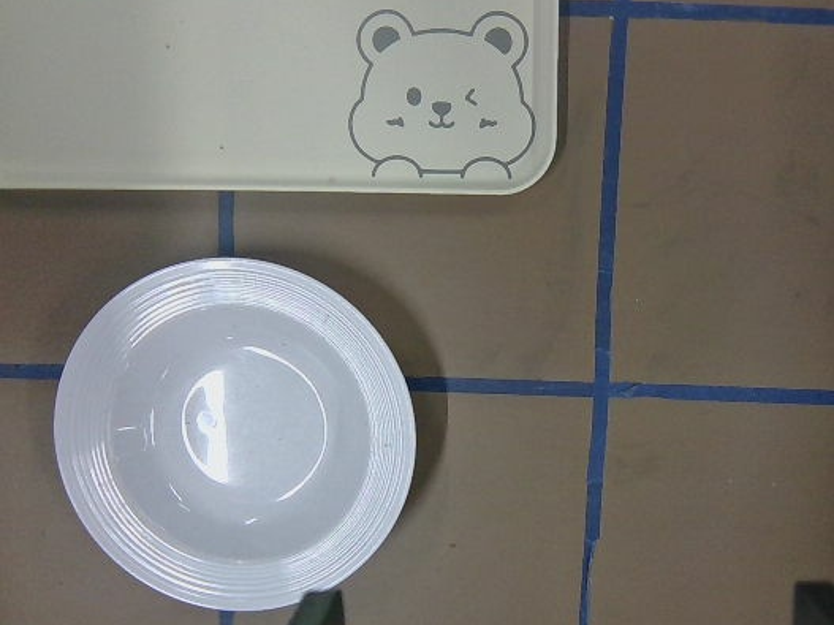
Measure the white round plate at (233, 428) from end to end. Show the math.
Actual size: about 22.2 cm
Edge pixels: (54, 435), (413, 435)
Size in the image = 413 - 54 = 359 px
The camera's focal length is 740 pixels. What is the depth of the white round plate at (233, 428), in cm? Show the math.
Depth = focal length * actual size / size in the image = 740 * 22.2 / 359 = 45.8 cm
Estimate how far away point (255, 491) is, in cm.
48.4
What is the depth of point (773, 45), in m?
0.455
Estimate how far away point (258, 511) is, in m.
0.484
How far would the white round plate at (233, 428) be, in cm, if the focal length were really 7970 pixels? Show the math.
Depth = focal length * actual size / size in the image = 7970 * 22.2 / 359 = 492.9 cm
